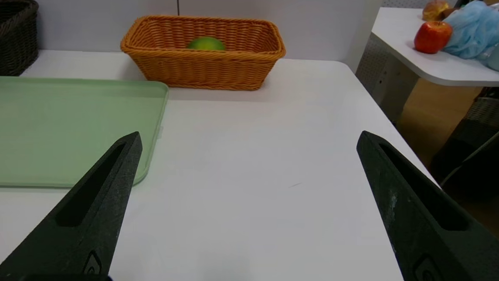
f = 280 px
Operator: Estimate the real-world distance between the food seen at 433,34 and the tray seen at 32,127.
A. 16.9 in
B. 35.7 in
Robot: B.
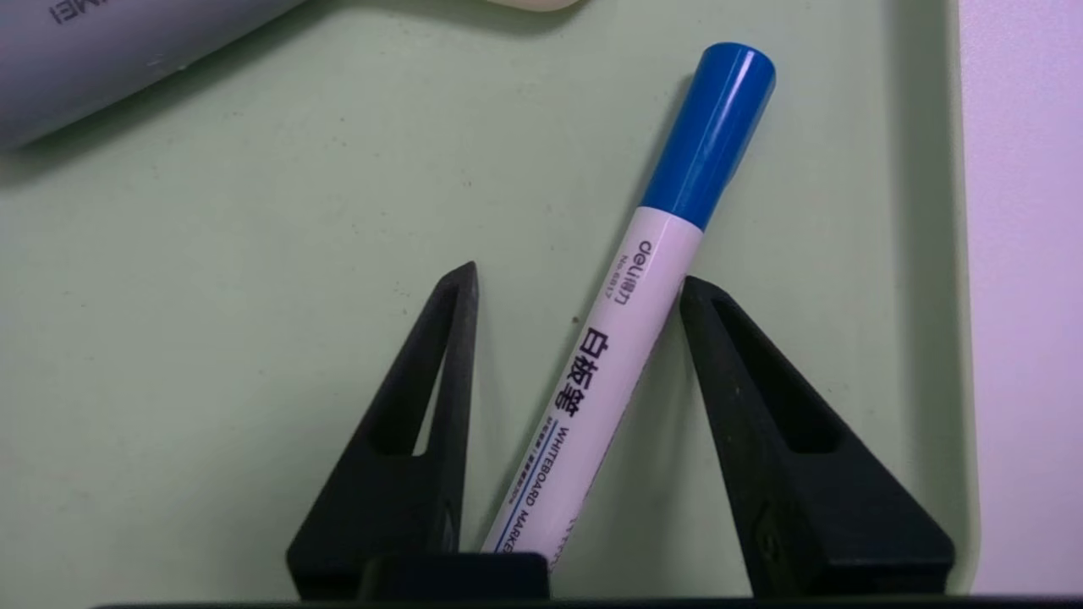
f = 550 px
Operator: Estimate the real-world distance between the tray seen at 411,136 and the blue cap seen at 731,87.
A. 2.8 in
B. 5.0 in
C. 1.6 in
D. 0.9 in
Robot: A.
